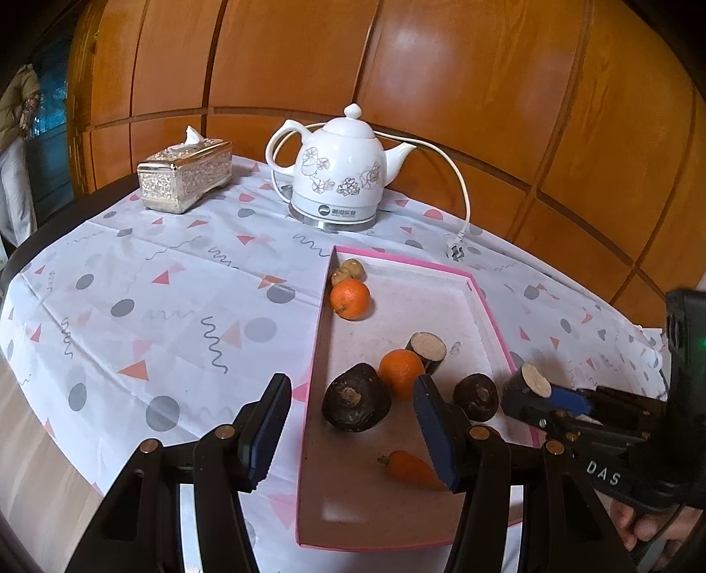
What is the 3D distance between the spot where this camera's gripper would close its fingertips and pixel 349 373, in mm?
61

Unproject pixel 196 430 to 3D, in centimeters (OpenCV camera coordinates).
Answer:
(-11.0, 8.9, 15.7)

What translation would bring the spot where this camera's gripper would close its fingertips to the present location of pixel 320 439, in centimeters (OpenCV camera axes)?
(-2.1, 5.9, 4.5)

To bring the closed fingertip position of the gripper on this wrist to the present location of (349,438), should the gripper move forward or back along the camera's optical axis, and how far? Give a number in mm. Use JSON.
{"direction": "forward", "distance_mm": 50}

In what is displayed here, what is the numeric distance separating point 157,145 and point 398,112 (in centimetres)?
67.7

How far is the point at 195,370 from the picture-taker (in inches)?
7.67

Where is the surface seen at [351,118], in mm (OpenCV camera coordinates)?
(2, -287, 341)

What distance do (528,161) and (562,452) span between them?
0.536 m

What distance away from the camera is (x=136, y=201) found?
0.393 meters

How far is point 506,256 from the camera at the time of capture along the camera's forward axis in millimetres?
480

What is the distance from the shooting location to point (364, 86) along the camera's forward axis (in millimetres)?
389

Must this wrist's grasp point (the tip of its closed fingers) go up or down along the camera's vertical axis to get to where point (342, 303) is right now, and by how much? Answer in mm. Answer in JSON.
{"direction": "up", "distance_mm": 38}

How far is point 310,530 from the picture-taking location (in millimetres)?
125

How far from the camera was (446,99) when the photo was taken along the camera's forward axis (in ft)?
1.189

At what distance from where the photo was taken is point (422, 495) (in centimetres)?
15.4

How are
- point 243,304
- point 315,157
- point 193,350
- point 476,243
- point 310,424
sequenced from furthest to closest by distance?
point 476,243 → point 315,157 → point 243,304 → point 193,350 → point 310,424

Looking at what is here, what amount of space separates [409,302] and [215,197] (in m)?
0.398

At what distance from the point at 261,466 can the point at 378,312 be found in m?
0.227

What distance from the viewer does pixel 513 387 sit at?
0.154m

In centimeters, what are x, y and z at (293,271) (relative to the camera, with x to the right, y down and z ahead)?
(-6.8, -4.2, 31.4)

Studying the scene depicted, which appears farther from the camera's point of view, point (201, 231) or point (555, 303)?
point (555, 303)

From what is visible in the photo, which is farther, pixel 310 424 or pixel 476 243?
pixel 476 243

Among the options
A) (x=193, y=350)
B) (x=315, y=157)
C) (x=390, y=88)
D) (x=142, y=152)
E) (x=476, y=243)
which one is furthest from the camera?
(x=142, y=152)

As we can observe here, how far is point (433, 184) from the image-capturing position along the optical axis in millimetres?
476

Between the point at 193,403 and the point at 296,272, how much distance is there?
0.626ft

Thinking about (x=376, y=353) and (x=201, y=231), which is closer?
(x=376, y=353)
